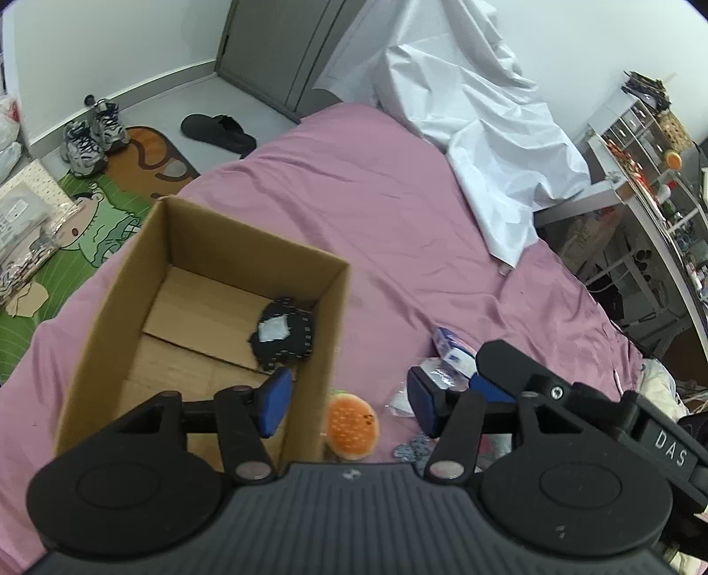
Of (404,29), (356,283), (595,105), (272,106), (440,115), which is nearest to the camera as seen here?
(356,283)

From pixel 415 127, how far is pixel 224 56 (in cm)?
115.9

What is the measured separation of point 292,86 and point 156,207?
3.863ft

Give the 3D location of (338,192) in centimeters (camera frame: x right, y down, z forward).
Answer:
(-1.5, -12.9, 40.0)

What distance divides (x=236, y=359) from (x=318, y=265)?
103 millimetres

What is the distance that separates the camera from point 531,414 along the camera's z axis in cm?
7.7

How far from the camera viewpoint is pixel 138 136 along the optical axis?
2.771 feet

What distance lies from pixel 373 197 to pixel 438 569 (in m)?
0.420

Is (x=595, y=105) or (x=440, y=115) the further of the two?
(x=595, y=105)

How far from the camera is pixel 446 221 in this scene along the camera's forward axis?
0.459m

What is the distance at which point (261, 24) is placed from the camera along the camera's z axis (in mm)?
933

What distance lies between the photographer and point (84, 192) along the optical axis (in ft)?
2.230

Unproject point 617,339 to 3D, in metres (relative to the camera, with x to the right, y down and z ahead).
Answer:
(0.590, 0.097, 0.544)

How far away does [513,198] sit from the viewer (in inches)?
24.33

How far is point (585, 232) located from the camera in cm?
77.0

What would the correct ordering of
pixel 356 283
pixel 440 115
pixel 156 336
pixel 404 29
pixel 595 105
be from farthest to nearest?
pixel 595 105
pixel 440 115
pixel 404 29
pixel 356 283
pixel 156 336

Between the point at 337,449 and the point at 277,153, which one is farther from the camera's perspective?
the point at 277,153

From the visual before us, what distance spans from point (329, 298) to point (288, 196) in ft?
0.535

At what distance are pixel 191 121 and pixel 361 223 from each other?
0.904 metres

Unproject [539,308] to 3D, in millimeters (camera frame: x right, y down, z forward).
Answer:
(299, 21, 459)

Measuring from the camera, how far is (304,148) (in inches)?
16.23

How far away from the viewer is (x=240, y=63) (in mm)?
1098

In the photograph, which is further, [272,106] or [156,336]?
[272,106]
